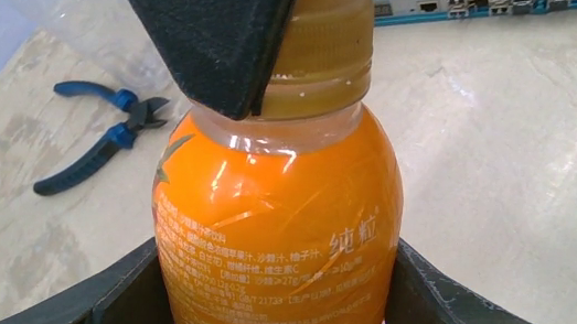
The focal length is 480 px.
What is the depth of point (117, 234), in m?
0.41
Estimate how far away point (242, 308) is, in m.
0.10
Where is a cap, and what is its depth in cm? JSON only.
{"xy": [319, 82], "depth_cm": 8.6}
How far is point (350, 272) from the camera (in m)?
0.10
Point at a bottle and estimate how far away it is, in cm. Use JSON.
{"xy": [276, 195], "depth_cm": 9.4}
